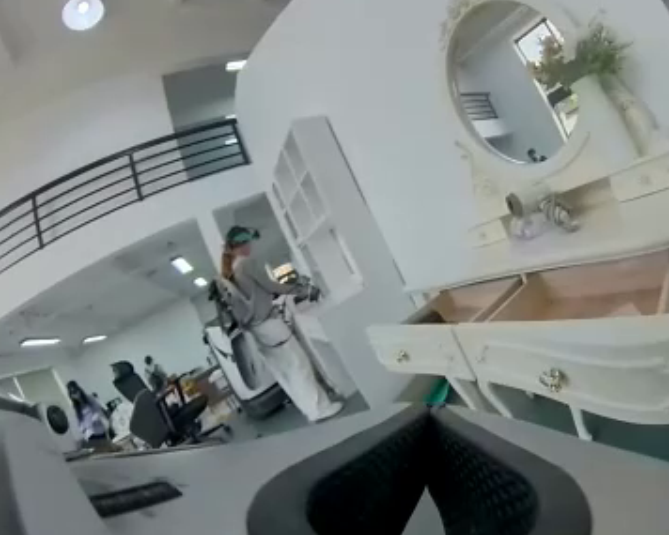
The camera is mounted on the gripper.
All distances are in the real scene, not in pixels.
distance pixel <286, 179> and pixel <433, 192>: ~129 centimeters.
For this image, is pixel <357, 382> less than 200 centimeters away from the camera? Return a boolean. True
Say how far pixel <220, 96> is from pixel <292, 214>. ~355 centimeters.
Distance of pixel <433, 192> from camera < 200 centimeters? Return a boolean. True
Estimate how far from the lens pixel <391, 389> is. ~163 centimeters.
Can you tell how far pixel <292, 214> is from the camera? ~235 centimeters.
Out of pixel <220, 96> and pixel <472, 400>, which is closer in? Pixel <472, 400>.
